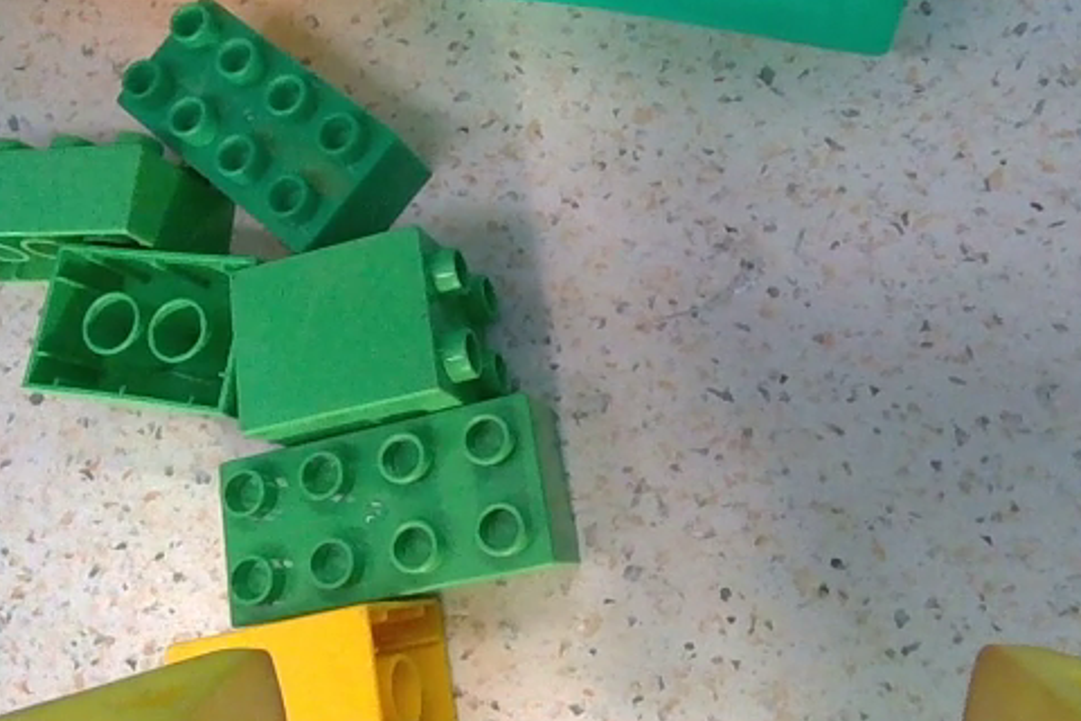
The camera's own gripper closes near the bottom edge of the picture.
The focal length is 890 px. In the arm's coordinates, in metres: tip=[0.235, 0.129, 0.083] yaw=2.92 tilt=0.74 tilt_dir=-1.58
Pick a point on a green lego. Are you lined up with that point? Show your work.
Green lego: pixel (248, 116)
Spot straight below the gripper: (697, 653)
Gap right in the image ≈ -0.088 m
Gap up in the image ≈ 0.109 m
Image right, in the arm's axes = (cos(yaw), sin(yaw)) = (cos(2.92), sin(2.92)) = (-0.976, 0.220)
Image up, in the arm's axes = (-sin(yaw), cos(yaw)) = (-0.220, -0.976)
Move = gap right × image right + gap up × image up = -0.088 × (-0.976, 0.220) + 0.109 × (-0.220, -0.976) = (0.062, -0.126) m
New position = tip + move = (0.235, 0.129) + (0.062, -0.126) = (0.297, 0.003) m
Distance to move = √(0.062² + (-0.126)²) = 0.140 m
Lined up (within 0.02 m)? 0.140 ≥ 0.02, so no
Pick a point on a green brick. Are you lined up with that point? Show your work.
Green brick: pixel (133, 323)
Spot straight below the gripper: (697, 653)
Gap right in the image ≈ -0.116 m
Gap up in the image ≈ 0.067 m
Image right, in the arm's axes = (cos(yaw), sin(yaw)) = (cos(2.92), sin(2.92)) = (-0.976, 0.220)
Image up, in the arm's axes = (-sin(yaw), cos(yaw)) = (-0.220, -0.976)
Move = gap right × image right + gap up × image up = -0.116 × (-0.976, 0.220) + 0.067 × (-0.220, -0.976) = (0.098, -0.091) m
New position = tip + move = (0.235, 0.129) + (0.098, -0.091) = (0.333, 0.038) m
Distance to move = √(0.098² + (-0.091)²) = 0.134 m
Lined up (within 0.02 m)? 0.134 ≥ 0.02, so no
